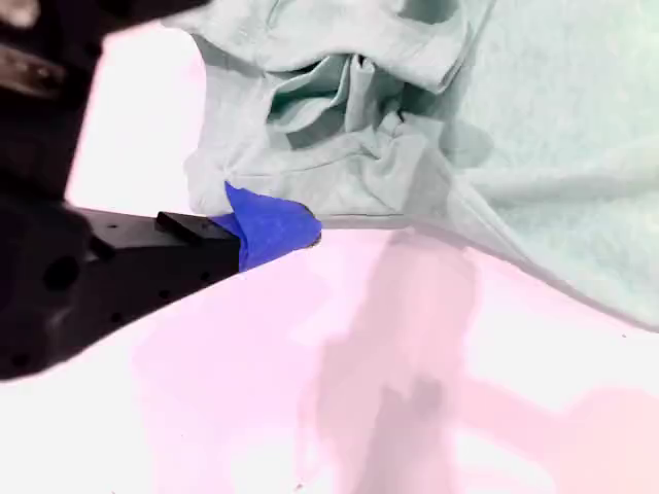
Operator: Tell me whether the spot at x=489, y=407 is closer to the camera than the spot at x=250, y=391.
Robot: yes
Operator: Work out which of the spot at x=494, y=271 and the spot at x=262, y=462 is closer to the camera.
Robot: the spot at x=494, y=271
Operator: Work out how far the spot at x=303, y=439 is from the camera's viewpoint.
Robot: 17.0 centimetres
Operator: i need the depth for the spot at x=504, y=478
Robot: 12.6 centimetres
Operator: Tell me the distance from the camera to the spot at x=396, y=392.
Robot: 14.8 centimetres
